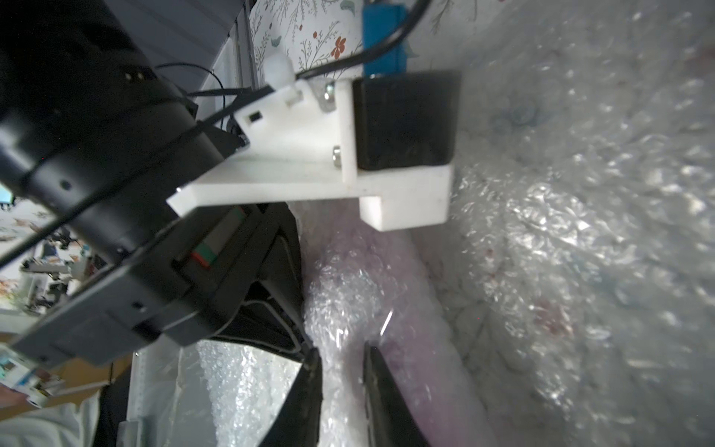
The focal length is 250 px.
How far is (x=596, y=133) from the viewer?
4.19 inches

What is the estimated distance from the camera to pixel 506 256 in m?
0.121

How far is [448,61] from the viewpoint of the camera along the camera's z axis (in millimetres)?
158

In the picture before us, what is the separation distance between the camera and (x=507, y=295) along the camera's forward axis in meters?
0.119

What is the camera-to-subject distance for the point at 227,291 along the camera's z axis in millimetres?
82

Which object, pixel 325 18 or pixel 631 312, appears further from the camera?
pixel 325 18

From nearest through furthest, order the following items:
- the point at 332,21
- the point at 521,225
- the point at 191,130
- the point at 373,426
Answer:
the point at 373,426
the point at 191,130
the point at 521,225
the point at 332,21

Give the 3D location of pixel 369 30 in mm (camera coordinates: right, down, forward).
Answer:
(7, -56, 80)

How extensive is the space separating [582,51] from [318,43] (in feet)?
0.721

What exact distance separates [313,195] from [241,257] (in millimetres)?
36

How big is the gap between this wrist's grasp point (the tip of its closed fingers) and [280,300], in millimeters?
38

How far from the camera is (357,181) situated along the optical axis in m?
0.080

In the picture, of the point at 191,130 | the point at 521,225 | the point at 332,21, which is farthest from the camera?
the point at 332,21

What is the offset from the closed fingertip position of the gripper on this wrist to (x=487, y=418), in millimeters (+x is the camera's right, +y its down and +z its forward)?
(65, 36, 21)

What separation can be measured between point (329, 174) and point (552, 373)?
0.119 m

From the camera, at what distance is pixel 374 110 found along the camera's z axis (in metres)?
0.076

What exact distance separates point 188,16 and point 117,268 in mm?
533

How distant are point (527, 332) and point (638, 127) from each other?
8.9 cm

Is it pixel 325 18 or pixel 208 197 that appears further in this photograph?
pixel 325 18

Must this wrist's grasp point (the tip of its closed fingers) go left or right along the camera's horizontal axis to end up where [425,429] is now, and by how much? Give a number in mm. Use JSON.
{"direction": "right", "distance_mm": 36}

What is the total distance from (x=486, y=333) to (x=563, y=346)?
29mm

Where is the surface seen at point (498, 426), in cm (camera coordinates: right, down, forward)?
(6.9, 8.8, 11.4)

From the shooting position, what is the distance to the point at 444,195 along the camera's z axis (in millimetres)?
82

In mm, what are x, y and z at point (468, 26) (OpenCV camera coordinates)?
(74, -109, 152)

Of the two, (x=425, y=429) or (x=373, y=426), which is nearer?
(x=373, y=426)

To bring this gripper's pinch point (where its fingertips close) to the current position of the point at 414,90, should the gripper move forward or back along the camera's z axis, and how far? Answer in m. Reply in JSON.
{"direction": "back", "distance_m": 0.020}

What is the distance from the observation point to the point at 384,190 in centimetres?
8.1
